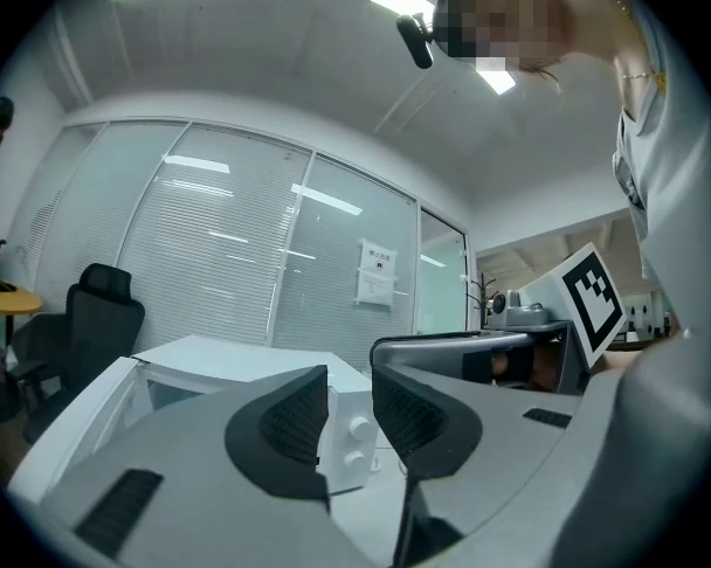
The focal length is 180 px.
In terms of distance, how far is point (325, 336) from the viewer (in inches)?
42.16

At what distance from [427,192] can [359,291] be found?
135.9cm

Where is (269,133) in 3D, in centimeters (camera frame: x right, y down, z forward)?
(-63.6, -112.9, 99.2)

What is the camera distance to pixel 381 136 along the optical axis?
1511 mm

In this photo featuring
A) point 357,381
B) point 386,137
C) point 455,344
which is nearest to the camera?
point 455,344

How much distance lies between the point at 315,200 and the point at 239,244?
58.3 centimetres

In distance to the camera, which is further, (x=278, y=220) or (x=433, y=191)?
(x=433, y=191)

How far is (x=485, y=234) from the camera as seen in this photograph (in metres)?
1.858

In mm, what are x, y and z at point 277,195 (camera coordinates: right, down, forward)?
(-507, -580, 1022)

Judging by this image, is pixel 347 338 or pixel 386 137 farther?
pixel 386 137

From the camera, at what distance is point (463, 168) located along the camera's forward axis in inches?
82.35

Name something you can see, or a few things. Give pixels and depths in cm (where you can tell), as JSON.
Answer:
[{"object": "notice", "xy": [379, 268], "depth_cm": 128.9}, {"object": "black chair", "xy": [97, 333]}]

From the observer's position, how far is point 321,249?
1118mm

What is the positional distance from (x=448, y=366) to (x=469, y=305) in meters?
2.093

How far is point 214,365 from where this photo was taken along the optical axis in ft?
0.800

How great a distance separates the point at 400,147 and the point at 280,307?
1.979m

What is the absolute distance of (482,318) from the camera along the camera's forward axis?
1.591 metres

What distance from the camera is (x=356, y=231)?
124.7cm
